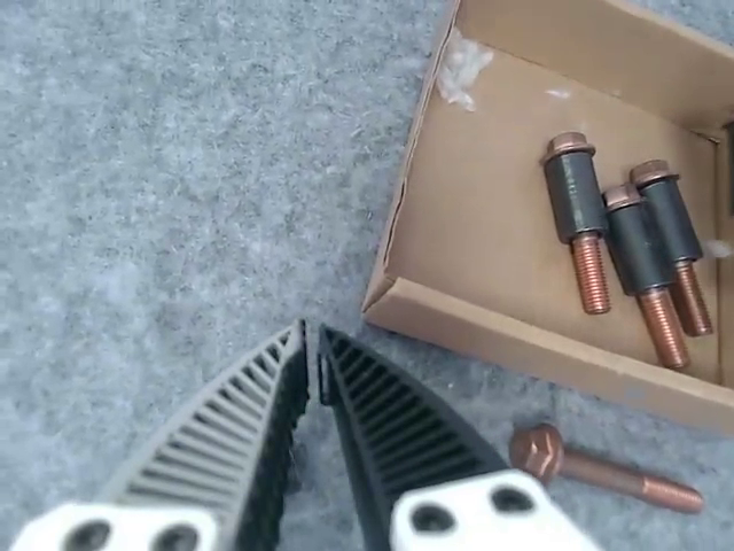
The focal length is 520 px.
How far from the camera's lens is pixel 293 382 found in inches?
4.45

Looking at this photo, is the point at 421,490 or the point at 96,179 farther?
the point at 96,179

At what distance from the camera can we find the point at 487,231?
23.3cm

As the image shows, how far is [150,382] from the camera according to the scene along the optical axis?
183 mm

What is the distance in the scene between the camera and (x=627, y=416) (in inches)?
8.38

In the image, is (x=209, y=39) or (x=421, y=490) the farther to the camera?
(x=209, y=39)

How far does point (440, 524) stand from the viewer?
73mm

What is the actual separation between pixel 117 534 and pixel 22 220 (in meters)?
0.157

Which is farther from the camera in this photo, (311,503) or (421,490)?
(311,503)

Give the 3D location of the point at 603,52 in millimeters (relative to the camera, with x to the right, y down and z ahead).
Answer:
(114, -103, 245)

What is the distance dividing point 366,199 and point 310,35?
0.082 metres

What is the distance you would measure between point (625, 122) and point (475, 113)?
8.2 centimetres

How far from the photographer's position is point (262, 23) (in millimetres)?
232

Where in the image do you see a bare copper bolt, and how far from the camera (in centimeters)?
(602, 468), 19.6 centimeters

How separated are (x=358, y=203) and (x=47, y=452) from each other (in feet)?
0.468

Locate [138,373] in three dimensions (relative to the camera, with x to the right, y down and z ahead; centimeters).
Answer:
(-7.8, 3.6, 18.3)

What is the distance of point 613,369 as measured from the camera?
172 mm

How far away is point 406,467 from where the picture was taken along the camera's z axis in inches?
3.28
